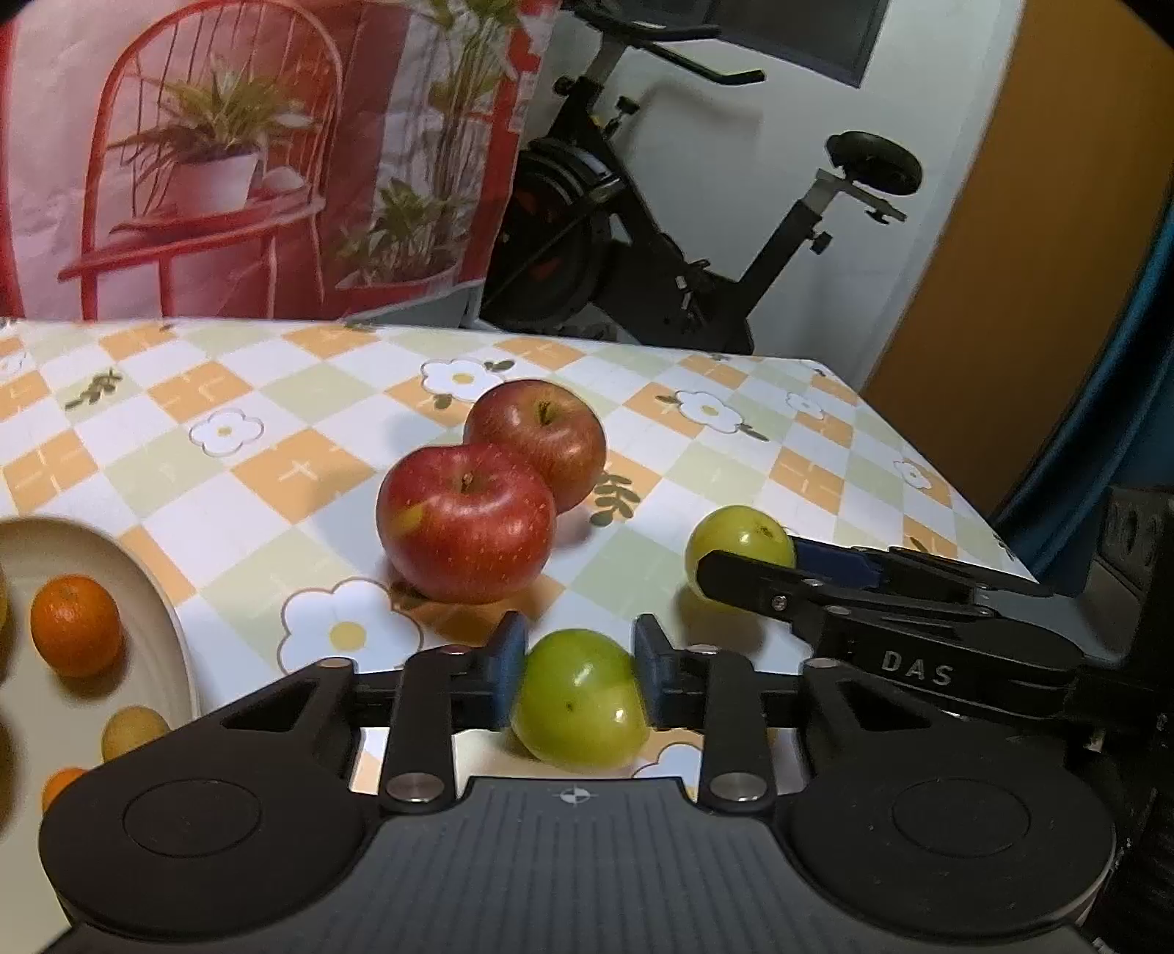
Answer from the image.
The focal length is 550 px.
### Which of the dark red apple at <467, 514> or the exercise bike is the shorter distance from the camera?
The dark red apple

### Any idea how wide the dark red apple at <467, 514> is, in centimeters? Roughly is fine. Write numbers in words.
Six centimetres

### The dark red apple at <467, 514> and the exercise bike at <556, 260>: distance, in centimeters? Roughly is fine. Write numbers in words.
One hundred twenty-one centimetres

